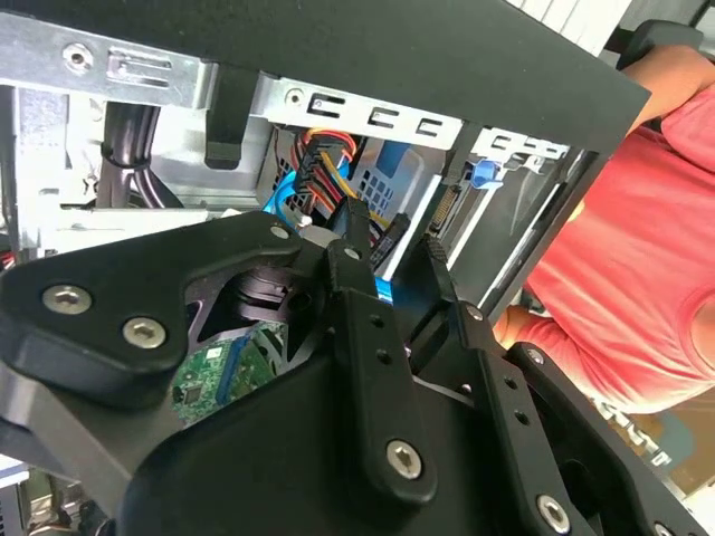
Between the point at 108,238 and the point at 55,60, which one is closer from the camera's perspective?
the point at 55,60

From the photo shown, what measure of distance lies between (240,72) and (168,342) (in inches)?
2.57

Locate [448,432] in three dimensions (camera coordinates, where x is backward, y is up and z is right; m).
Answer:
(-0.081, -0.031, 0.017)

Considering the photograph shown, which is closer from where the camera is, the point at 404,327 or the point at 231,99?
the point at 231,99

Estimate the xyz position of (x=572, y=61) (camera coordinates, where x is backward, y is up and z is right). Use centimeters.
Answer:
(-16.8, 7.8, 8.3)

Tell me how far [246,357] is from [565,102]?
1.042 feet

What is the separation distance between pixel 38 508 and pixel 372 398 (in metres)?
0.408

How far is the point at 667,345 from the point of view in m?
0.675

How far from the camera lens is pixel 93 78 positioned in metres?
0.085

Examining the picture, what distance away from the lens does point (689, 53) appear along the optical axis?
625 mm

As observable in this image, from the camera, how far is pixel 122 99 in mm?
91

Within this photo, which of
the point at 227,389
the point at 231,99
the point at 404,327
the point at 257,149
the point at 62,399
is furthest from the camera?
the point at 227,389

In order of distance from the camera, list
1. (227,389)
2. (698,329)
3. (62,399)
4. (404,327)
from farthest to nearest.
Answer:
1. (698,329)
2. (227,389)
3. (404,327)
4. (62,399)

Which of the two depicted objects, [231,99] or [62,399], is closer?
[62,399]

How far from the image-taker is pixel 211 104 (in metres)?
0.104

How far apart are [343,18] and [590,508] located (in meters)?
0.119

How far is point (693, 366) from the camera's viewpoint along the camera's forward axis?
66.5 cm

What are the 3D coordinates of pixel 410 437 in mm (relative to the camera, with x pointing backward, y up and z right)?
(-67, -26, 8)

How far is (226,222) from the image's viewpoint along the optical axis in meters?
0.103

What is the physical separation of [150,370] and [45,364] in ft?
0.046

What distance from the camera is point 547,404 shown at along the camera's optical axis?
103 mm

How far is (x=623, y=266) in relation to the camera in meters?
0.693
